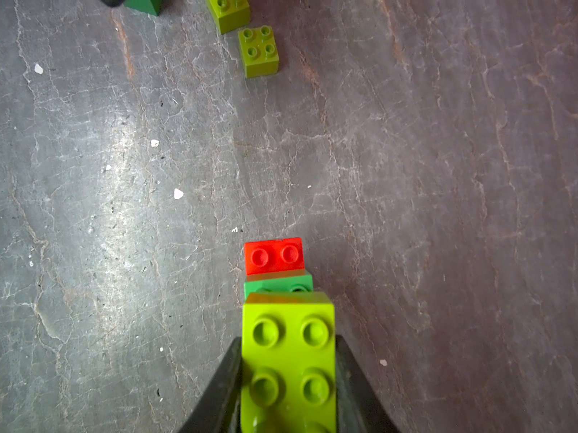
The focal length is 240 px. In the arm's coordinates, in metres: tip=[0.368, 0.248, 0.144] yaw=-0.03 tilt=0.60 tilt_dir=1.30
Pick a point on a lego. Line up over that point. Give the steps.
Lego: at (259, 57)
Where the gripper would land: (283, 350)
Gap right in the picture ≈ -0.006 m
Gap up in the picture ≈ 0.193 m
Picture right, in the arm's axes = (cos(yaw), sin(yaw)) = (cos(-0.03), sin(-0.03)) = (1.000, -0.030)
Picture up, in the arm's axes = (-sin(yaw), cos(yaw)) = (0.030, 1.000)
Move = gap right * picture right + gap up * picture up = -0.006 * (1.000, -0.030) + 0.193 * (0.030, 1.000) = (0.000, 0.193) m
Goal = tip + move = (0.368, 0.248) + (0.000, 0.193) = (0.368, 0.441) m
Distance to move = sqrt(0.000^2 + 0.193^2) = 0.193 m
Lined up before the move (within 0.02 m)? 0.193 >= 0.02, so no
